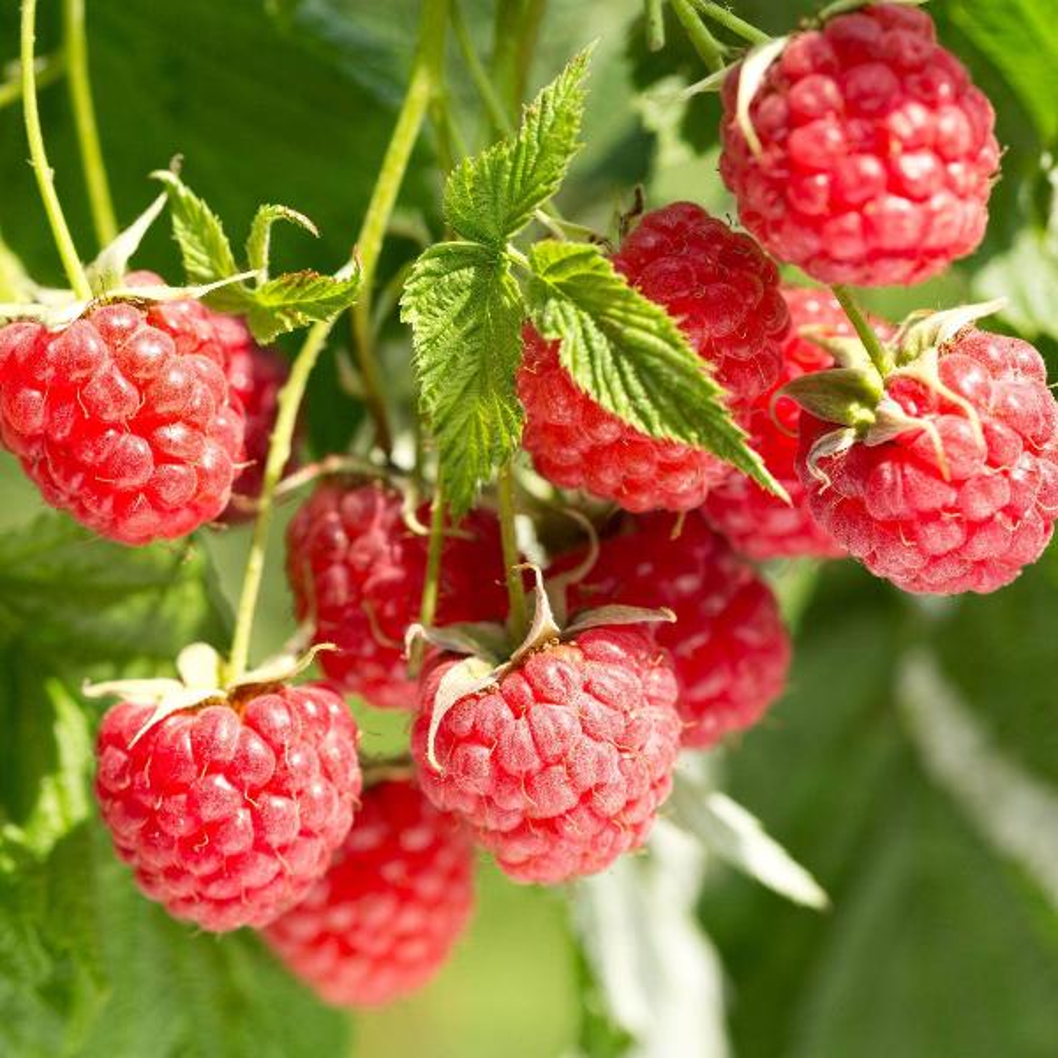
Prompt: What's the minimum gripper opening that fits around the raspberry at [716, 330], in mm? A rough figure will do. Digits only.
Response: 22

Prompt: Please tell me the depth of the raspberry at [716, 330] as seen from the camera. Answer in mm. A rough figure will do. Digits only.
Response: 205

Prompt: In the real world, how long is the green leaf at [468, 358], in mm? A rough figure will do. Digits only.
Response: 19

